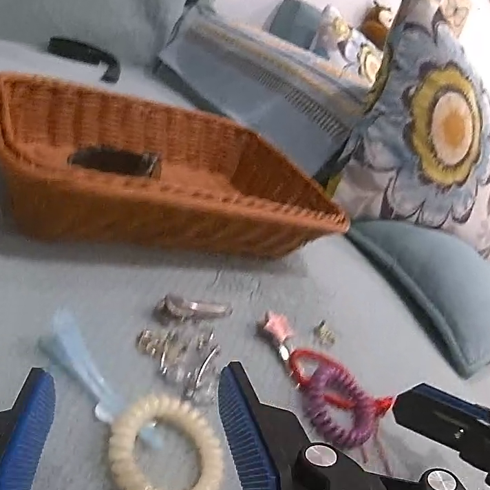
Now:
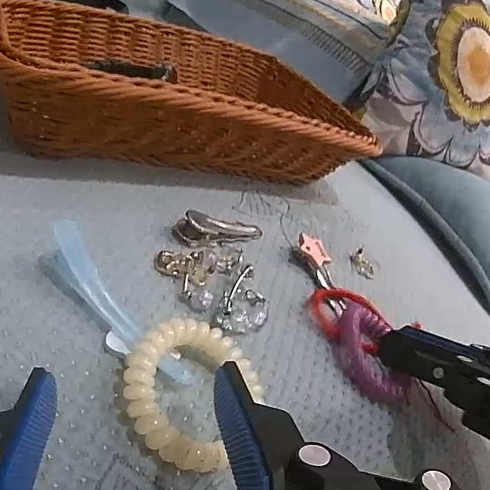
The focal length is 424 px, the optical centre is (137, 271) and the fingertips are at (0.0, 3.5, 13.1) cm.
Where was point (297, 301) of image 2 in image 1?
[260, 374]
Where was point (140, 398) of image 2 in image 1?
[122, 459]
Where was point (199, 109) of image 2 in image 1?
[180, 205]
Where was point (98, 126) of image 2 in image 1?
[89, 217]
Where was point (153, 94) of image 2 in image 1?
[138, 194]
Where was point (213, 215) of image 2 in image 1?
[189, 295]
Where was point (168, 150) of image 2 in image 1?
[152, 233]
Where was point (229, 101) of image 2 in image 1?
[207, 194]
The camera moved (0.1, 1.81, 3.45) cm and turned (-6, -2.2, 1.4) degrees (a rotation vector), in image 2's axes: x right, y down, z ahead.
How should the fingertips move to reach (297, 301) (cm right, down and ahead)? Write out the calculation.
In image 1: (260, 374)
Lens distortion: too large to triangulate
Depth ≈ 20.5 cm
Right of the camera ≈ 8.1 cm
Down from the camera ≈ 1.5 cm
Offset = (right, down, depth) - fingertips = (8.1, 1.5, 20.5) - (0.0, 3.5, 13.1) = (8.1, -2.0, 7.4) cm
If I closed now, would that point be between the fingertips? no
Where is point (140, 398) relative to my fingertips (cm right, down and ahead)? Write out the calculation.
In image 1: (122, 459)
Lens distortion: too large to triangulate
Depth ≈ 13.1 cm
Right of the camera ≈ 0.1 cm
Down from the camera ≈ 4.1 cm
Offset = (right, down, depth) - fingertips = (0.1, 4.1, 13.1) - (0.0, 3.5, 13.1) = (0.1, 0.6, 0.0) cm
If I closed now, would that point be between the fingertips? yes
